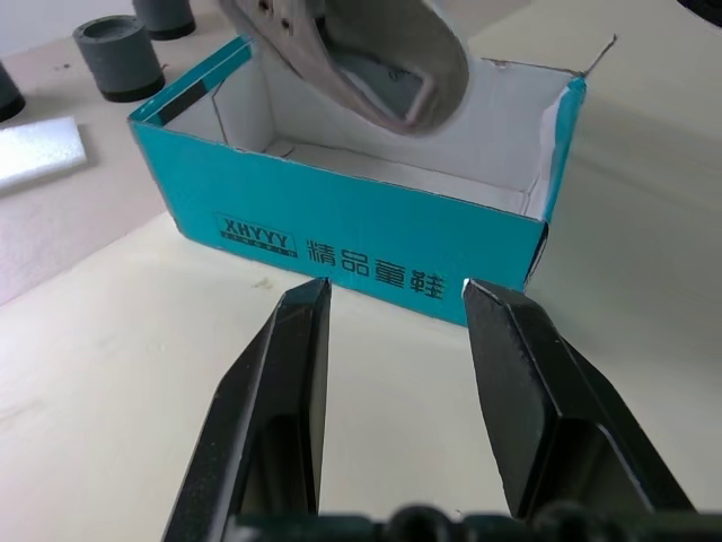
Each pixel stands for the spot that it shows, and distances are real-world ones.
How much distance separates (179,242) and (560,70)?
25.2 centimetres

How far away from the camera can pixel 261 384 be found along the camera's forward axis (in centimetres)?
6.4

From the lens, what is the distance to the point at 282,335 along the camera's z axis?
2.79 inches

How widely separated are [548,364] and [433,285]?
15.9 centimetres

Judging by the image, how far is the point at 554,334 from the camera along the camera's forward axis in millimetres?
71

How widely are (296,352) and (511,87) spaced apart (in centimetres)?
24.5

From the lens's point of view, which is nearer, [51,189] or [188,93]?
[188,93]

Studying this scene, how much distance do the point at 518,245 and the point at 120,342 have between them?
0.690ft

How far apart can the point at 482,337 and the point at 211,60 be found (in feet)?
0.865

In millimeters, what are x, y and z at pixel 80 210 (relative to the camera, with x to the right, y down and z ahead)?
(-202, -43, 321)

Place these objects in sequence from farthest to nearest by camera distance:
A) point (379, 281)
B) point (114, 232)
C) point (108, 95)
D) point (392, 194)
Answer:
point (108, 95) > point (114, 232) > point (379, 281) > point (392, 194)

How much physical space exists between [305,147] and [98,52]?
0.665 feet

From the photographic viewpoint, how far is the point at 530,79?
251mm

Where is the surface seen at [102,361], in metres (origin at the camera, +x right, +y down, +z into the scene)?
(-0.136, 0.049, 0.233)

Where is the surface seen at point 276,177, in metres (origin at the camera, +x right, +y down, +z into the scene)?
(-0.039, -0.044, 0.214)

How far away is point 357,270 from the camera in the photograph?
9.52 inches

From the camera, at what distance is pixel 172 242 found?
0.293 metres

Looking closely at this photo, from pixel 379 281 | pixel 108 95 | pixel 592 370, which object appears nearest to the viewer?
pixel 592 370

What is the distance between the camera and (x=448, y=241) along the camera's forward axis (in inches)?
7.87

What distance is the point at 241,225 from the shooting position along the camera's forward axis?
10.06 inches

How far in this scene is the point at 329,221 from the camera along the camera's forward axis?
22.2 cm

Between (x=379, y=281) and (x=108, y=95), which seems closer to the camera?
(x=379, y=281)
